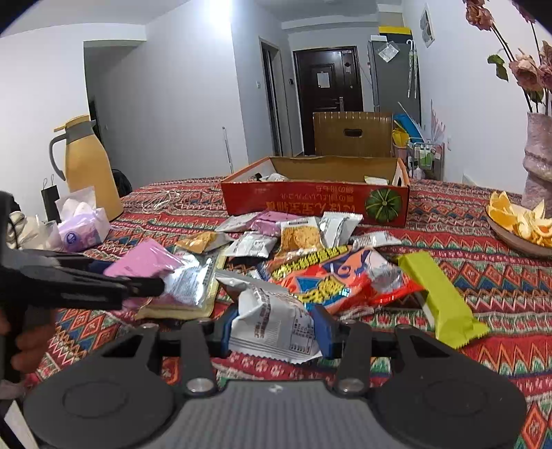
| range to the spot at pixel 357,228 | 0.38 m |
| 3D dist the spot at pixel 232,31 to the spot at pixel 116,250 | 2.93 m |
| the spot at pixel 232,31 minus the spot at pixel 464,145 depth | 0.93 m |
